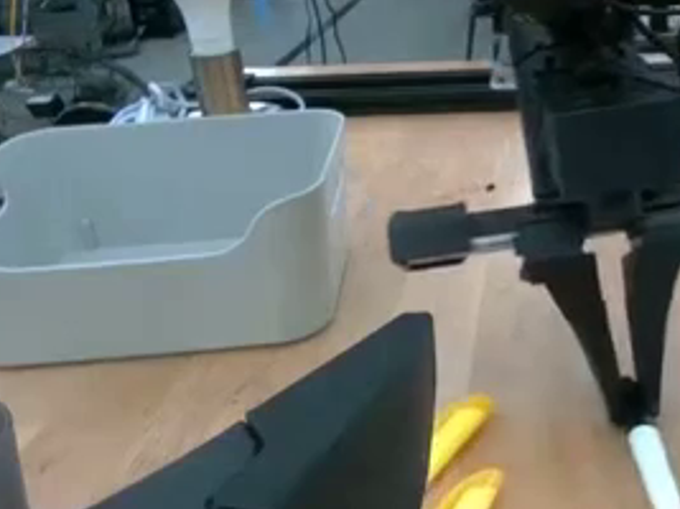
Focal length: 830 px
<question>The surface at x=105, y=52 and the surface at x=113, y=327: which is further from the camera?</question>
<answer>The surface at x=105, y=52.</answer>
<question>Which one is more distant from the lens: the surface at x=599, y=62 or the surface at x=77, y=268?</question>
<answer>the surface at x=77, y=268</answer>
<question>what depth is the surface at x=98, y=227 at
In inches, please. No need to be exact.</question>
<answer>Roughly 22 inches.</answer>
<question>How much farther off is the surface at x=546, y=344 than the surface at x=309, y=456 (inches)? No need to be exact.</question>
<answer>Approximately 13 inches.</answer>
<question>How far is the surface at x=98, y=227 to the surface at x=599, y=62 (inches)? No need to be exact.</question>
<answer>Around 14 inches.</answer>
